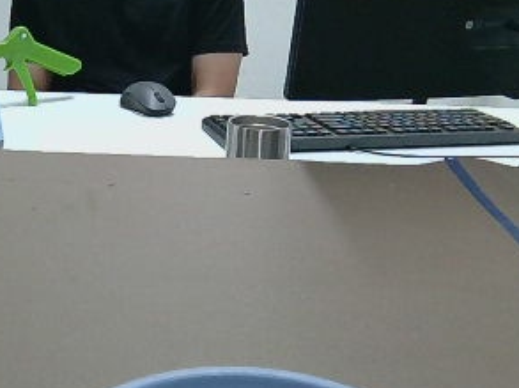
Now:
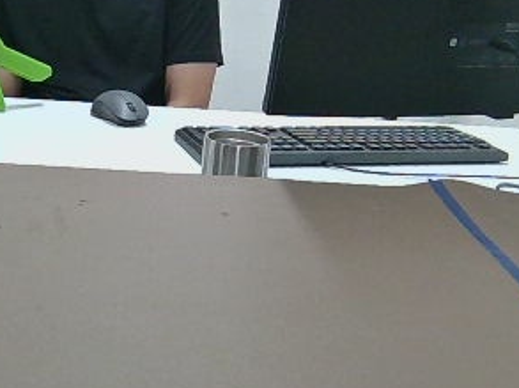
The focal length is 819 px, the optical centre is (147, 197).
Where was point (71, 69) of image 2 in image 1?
[100, 63]
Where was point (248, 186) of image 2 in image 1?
[270, 168]
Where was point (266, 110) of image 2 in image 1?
[288, 96]
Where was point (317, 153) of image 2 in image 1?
[341, 137]
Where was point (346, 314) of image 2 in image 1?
[360, 281]
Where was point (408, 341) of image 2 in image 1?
[417, 304]
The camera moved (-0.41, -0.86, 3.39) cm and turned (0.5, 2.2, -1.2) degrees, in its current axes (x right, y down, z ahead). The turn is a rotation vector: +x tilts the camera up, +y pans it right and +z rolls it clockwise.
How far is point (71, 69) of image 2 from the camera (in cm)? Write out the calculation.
Same point in image 1: (100, 63)
Lens distortion: small
Corrected for the turn = (100, 63) rotated by (-0.5, -2.2, 1.2) degrees = (71, 69)
Disparity in x = 71 - 71 = 0 px, too small to triangulate
Depth ≈ 152.1 cm
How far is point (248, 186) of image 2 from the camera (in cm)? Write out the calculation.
Same point in image 1: (270, 168)
Lens distortion: small
Corrected for the turn = (270, 168) rotated by (-0.5, -2.2, 1.2) degrees = (238, 178)
Disparity in x = 238 - 248 = -10 px
Pixels from centre = 238 - 147 = 91 px
Depth = (focal length × move right - pixels from centre × move ahead) / disparity = (819 × (-0.41) - 91 × 3.39) / (-10) = (-335.79 - 308.49) / (-10) = -644.28 / (-10) = 64.4 cm
